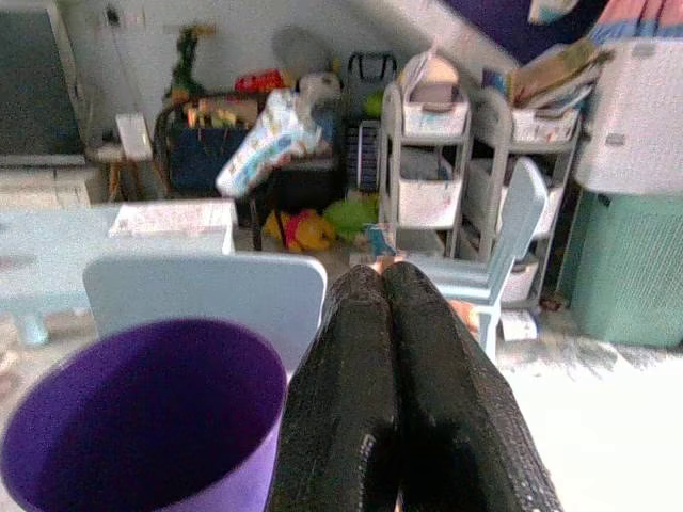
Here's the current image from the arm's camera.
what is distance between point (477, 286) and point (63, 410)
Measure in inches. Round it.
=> Roughly 42 in.
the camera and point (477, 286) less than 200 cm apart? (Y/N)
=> Y.
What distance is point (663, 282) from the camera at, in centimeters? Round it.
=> Roughly 136 cm.
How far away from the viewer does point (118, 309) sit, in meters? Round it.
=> Roughly 0.69 m.
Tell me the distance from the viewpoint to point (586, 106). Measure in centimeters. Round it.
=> Roughly 131 cm.
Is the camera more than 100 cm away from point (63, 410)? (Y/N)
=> N.
